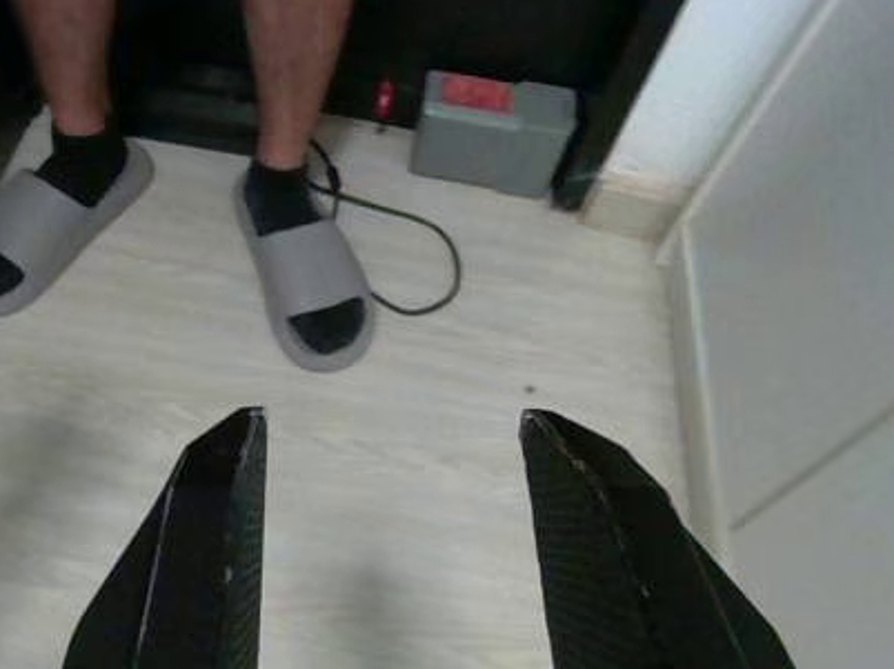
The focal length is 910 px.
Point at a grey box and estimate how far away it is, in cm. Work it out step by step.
Pixel: (492, 134)
Edge pixels: (419, 117), (565, 147)
Size in the image = √((565 - 419)² + (147 - 117)²) = 149 px
True size ≈ 16.8 cm
Distance from the camera = focal length · true size / size in the image = 910 · 16.8 / 149 = 102.6 cm
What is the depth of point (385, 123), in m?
1.15
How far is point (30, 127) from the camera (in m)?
1.08
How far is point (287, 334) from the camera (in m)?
0.96
